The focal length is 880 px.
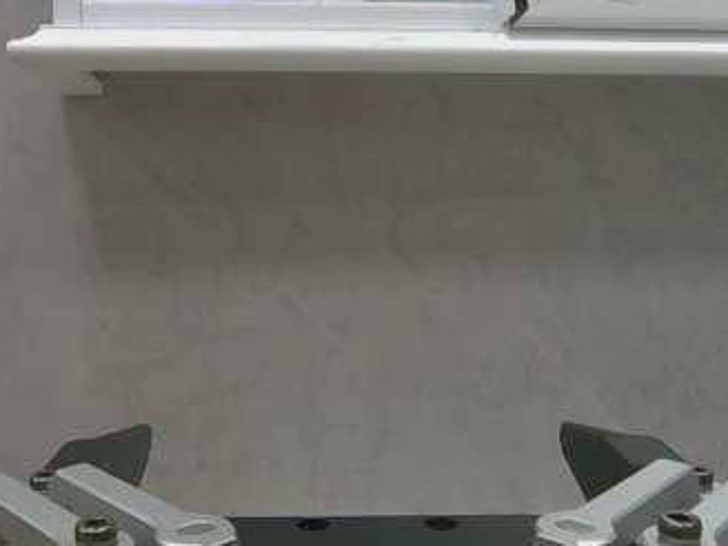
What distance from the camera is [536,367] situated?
64.9cm

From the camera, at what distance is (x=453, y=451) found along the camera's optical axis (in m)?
0.65

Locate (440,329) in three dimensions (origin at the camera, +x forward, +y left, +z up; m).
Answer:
(0.640, -0.055, -0.041)

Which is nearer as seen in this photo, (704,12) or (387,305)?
(704,12)

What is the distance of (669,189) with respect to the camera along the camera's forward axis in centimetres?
65.3

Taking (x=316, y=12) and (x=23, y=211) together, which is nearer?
(x=316, y=12)

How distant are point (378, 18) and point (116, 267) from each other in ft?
0.84

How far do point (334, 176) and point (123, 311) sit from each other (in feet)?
0.59

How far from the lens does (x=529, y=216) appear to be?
0.64 m

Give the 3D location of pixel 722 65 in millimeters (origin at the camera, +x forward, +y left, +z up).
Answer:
(537, -218, 127)

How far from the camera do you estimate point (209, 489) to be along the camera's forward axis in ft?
2.06

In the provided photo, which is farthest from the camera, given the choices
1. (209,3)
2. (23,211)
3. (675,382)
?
(675,382)

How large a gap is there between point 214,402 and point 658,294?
33.6 cm

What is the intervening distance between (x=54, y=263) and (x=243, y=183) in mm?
147

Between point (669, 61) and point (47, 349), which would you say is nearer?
point (669, 61)

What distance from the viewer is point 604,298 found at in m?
0.65

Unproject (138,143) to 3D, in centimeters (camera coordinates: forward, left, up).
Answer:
(61.2, 16.2, 9.3)

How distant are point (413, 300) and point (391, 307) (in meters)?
0.02

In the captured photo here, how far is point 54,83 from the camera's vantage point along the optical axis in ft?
1.92

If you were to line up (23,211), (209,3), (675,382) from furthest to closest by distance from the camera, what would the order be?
(675,382) → (23,211) → (209,3)

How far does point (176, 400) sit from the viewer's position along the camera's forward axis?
2.044 feet

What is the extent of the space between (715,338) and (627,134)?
166 millimetres

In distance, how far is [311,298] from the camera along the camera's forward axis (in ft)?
2.06
